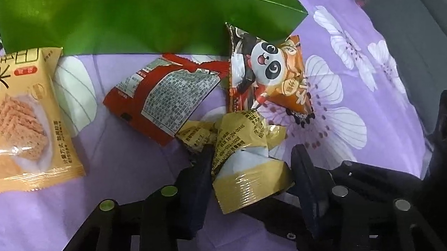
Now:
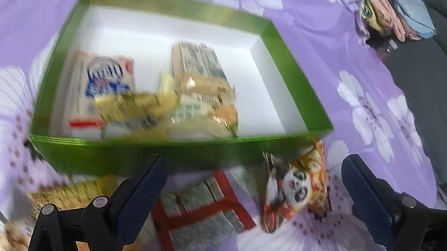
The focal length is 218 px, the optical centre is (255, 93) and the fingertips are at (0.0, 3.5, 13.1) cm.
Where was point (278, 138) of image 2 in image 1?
out of view
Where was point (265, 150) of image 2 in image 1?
[229, 22]
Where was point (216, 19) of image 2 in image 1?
out of view
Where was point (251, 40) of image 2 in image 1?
out of view
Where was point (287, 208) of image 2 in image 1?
[257, 87]
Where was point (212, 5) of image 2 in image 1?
out of view
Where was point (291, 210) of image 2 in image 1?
[263, 90]
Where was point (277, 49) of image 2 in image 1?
out of view
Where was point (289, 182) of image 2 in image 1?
[258, 57]
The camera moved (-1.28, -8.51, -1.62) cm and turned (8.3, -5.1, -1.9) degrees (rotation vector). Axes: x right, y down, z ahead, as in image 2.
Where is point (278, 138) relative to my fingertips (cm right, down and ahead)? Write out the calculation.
Match in image 1: out of view, so can't triangulate
Depth by eye ≈ 17.6 cm
Right of the camera = (x - centre x) * depth / focal length = (278 - 255) * 17.6 / 218 = 1.9 cm
Down from the camera = (y - centre y) * depth / focal length = (138 - 93) * 17.6 / 218 = 3.6 cm
Offset = (right, down, depth) - fingertips = (1.9, 3.6, 17.6) - (0.0, 3.5, 13.1) = (1.9, 0.1, 4.5) cm
Between the fingers? no
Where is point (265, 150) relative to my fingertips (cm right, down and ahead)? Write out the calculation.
Match in image 1: (229, 22)
Lens distortion: small
With the camera's turn undone = (229, 22) rotated by (-8.3, 5.1, 1.9) degrees = (251, 55)
Shift in y = 55 - 150 = -95 px
Pixels from centre = 55 - 93 = -38 px
Depth = (focal length * move down - pixels from centre * move ahead) / shift = (218 * (-8.51) - (-38) * (-1.62)) / (-95) = (-1855.18 - 61.56) / (-95) = -1916.74 / (-95) = 20.2 cm
Right of the camera = (x - centre x) * depth / focal length = (265 - 255) * 20.2 / 218 = 0.9 cm
Down from the camera = (y - centre y) * depth / focal length = (150 - 93) * 20.2 / 218 = 5.3 cm
Offset = (right, down, depth) - fingertips = (0.9, 5.3, 20.2) - (0.0, 3.5, 13.1) = (0.9, 1.8, 7.1) cm
Between the fingers? no
